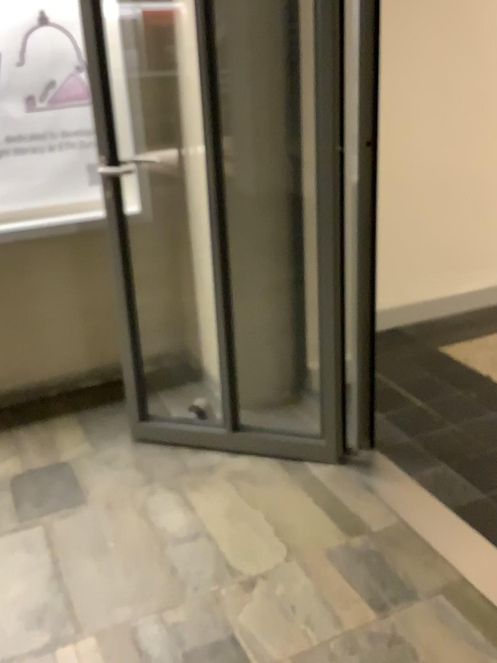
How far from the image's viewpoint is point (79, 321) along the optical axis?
3216 millimetres

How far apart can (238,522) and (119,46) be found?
62.3 inches

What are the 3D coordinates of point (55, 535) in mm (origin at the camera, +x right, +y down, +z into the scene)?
(-601, 633, 2340)

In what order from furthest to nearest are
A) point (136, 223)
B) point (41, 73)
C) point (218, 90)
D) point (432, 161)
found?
1. point (432, 161)
2. point (136, 223)
3. point (41, 73)
4. point (218, 90)

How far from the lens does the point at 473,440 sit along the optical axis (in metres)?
2.70

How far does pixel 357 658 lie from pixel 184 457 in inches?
42.4

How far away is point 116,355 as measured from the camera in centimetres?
325

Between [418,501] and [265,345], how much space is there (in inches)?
33.2

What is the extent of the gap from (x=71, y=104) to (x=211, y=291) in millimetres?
1004

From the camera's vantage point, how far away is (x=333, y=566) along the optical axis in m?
2.13

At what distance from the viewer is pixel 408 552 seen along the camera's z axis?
2170mm

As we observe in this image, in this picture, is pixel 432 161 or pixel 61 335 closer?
pixel 61 335

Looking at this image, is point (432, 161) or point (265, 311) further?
point (432, 161)

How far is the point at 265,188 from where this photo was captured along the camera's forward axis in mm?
2653

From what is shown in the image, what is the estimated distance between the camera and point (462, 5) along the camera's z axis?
3.36 m

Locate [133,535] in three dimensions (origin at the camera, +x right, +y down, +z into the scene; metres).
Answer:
(-0.36, 0.63, 2.32)

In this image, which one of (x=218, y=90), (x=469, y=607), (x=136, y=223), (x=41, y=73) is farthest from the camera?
(x=136, y=223)

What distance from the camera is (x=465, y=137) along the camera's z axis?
361 cm

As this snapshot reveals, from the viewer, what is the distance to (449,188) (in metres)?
3.67

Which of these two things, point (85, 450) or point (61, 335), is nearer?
point (85, 450)

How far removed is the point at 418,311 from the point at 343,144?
1.80 m

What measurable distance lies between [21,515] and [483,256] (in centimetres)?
268

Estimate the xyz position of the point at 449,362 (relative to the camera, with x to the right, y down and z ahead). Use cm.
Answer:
(91, 14, 335)
